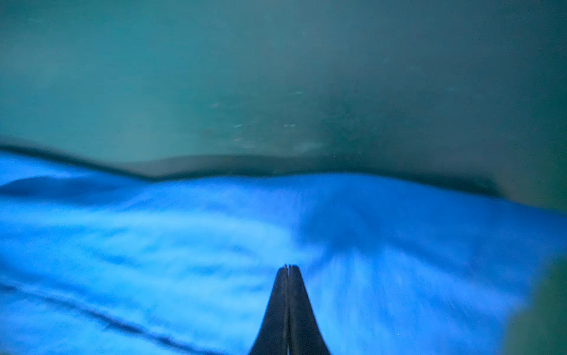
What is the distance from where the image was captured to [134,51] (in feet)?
0.36

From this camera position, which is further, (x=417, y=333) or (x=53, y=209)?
(x=53, y=209)

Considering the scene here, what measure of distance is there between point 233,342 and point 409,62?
172mm

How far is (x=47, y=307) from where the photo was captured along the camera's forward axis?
175mm

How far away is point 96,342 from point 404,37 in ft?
0.95

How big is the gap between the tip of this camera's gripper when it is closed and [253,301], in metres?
0.04

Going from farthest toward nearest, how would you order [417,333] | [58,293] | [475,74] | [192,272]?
[58,293]
[192,272]
[417,333]
[475,74]

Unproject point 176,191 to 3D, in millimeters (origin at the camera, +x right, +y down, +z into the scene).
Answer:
(-65, 14, 119)

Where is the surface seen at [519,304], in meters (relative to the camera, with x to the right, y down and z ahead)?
(0.098, 0.054, 0.083)

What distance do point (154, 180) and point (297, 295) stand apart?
4.28 inches

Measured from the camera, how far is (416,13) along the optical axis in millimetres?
74

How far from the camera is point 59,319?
0.17 m

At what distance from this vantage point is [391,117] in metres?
0.08

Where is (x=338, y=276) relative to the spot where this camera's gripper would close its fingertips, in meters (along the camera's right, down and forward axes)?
(0.029, 0.002, 0.008)

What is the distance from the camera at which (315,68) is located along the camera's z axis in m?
0.09

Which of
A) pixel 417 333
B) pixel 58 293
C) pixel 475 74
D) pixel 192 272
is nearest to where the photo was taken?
pixel 475 74

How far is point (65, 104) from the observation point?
5.18 inches

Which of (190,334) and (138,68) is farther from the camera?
(190,334)

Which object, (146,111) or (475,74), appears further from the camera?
(146,111)

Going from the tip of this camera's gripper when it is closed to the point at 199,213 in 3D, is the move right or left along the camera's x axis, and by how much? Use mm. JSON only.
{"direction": "left", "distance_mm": 48}

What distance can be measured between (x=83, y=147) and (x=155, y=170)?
0.200 ft

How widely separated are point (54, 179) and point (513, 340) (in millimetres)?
281

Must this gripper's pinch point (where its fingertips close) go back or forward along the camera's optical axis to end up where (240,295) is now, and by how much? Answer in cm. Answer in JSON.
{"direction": "forward", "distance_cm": 2.6}

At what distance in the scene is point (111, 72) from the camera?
0.381ft

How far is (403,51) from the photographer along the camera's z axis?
0.256ft

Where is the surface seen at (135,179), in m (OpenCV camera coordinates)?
(-0.097, 0.007, 0.130)

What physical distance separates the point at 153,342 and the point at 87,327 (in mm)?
69
